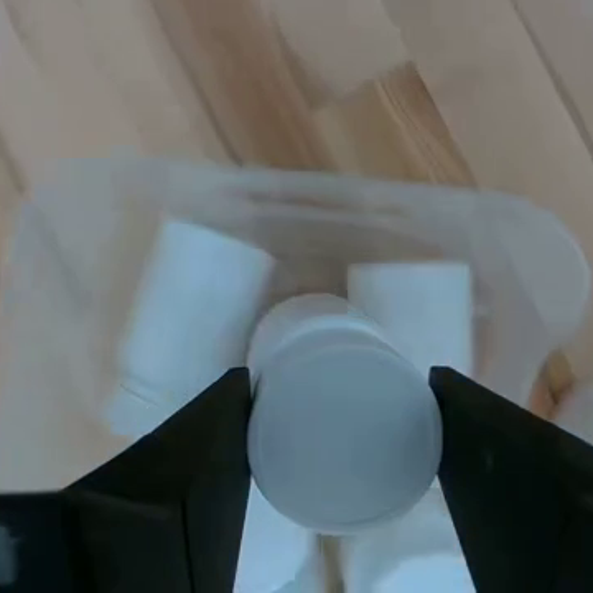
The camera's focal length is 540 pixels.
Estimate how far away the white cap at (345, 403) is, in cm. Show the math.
Physical size ≈ 3.7 cm
Endpoints: (345, 326), (345, 532)
Size in pixels = 532 - 326 = 206 px
Distance = focal length * physical size / size in pixels = 540 * 3.7 / 206 = 9.7 cm
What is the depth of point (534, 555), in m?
0.068
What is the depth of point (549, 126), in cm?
20.2
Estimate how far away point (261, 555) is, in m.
0.173
